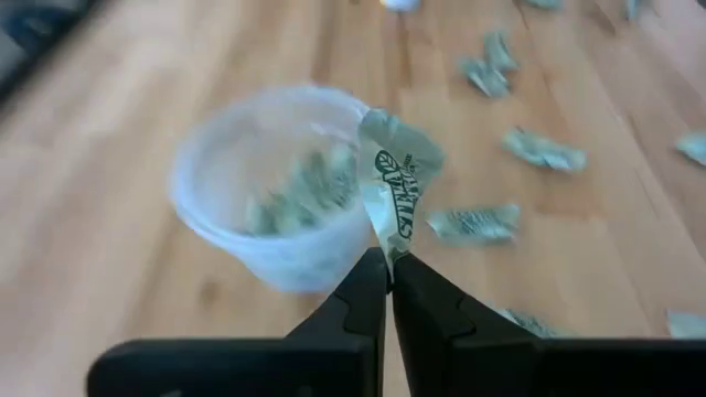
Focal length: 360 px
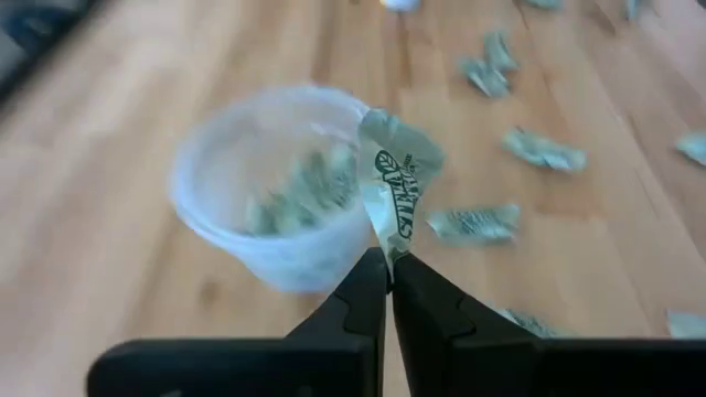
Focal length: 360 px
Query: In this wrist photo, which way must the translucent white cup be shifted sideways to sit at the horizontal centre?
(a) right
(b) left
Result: (a)
